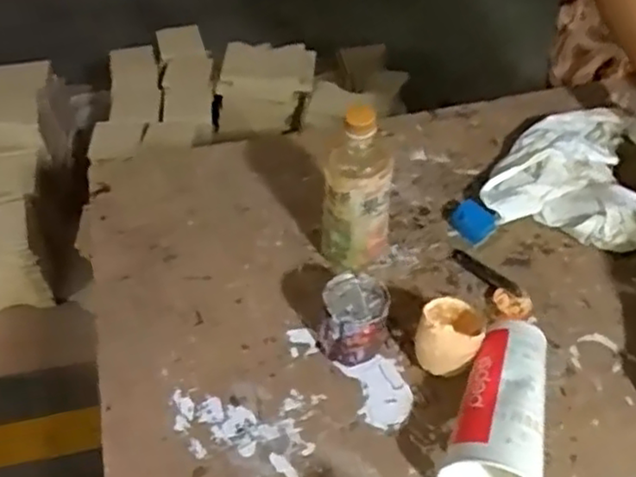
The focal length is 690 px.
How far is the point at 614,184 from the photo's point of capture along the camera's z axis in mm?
812

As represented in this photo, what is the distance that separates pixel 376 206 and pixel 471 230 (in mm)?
157

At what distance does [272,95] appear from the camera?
62.10 inches

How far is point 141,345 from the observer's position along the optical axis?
69.8 centimetres

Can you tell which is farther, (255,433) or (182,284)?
(182,284)

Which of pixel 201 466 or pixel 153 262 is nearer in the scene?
pixel 201 466

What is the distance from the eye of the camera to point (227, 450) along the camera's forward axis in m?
0.635

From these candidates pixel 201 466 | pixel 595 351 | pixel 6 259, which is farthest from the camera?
pixel 6 259

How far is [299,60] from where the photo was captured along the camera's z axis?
4.967 feet

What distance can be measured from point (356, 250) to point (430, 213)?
12.3cm

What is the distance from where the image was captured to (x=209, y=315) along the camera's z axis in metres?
0.731

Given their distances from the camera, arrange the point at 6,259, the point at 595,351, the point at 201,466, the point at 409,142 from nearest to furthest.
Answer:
the point at 201,466, the point at 595,351, the point at 409,142, the point at 6,259

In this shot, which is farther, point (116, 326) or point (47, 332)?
point (47, 332)

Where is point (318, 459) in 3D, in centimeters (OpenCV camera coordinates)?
(0.0, 20.4, 63.0)

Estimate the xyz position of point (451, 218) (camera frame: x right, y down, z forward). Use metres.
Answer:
(0.154, -0.023, 0.803)

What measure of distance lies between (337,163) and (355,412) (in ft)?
0.787

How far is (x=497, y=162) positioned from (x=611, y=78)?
25.1 cm

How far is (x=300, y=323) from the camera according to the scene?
722 mm

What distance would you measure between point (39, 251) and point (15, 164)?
22.2 centimetres

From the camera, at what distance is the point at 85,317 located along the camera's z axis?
1.507m

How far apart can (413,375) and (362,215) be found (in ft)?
0.553

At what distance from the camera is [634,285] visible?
30.00 inches

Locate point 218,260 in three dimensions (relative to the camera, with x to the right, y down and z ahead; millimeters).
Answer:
(-112, 24, 776)
